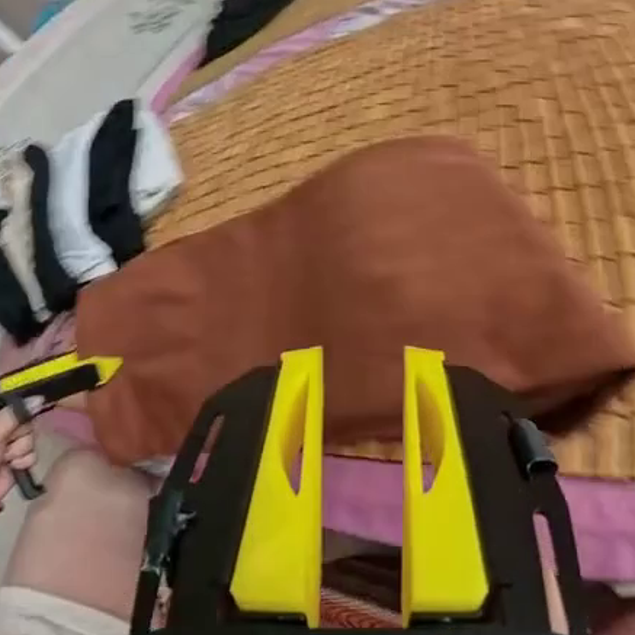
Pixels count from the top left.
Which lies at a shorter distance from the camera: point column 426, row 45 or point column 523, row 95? point column 523, row 95
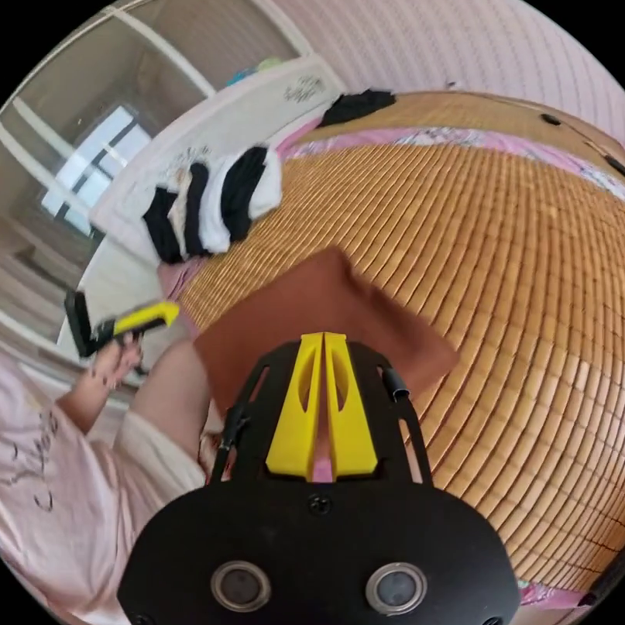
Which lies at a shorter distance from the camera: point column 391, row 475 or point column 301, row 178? point column 391, row 475
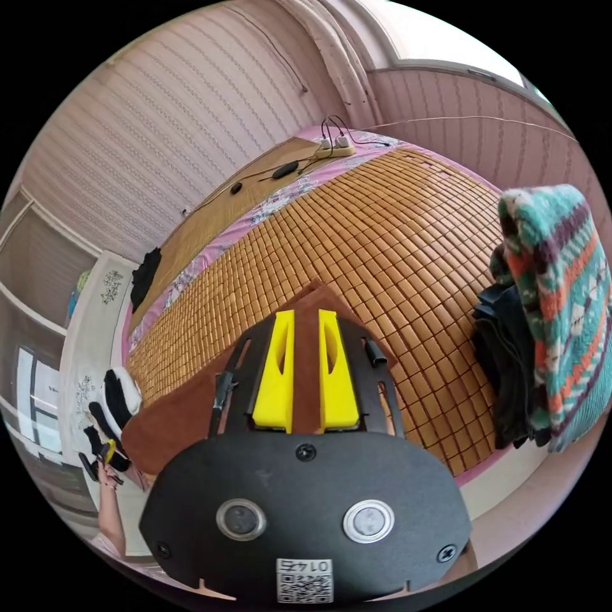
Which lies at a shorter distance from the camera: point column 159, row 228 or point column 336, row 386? point column 336, row 386
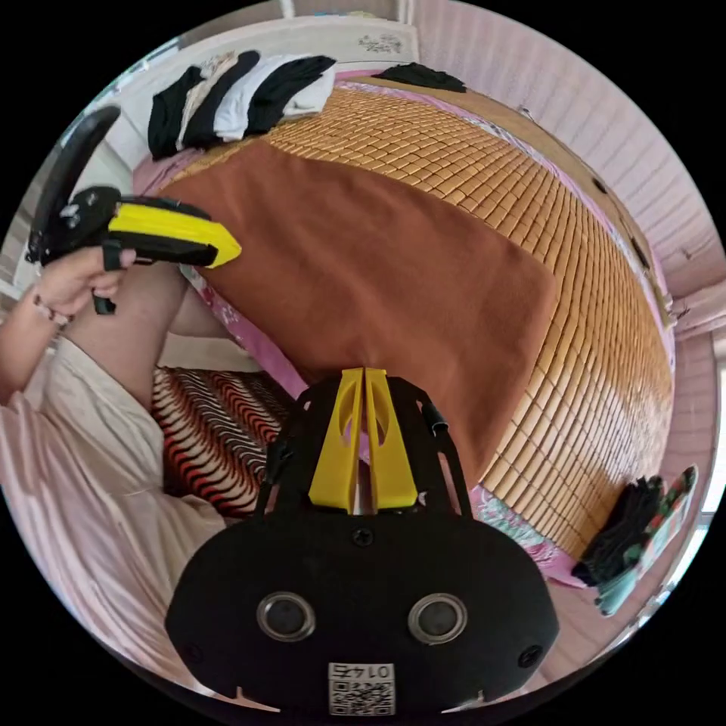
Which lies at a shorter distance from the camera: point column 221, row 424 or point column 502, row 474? point column 502, row 474
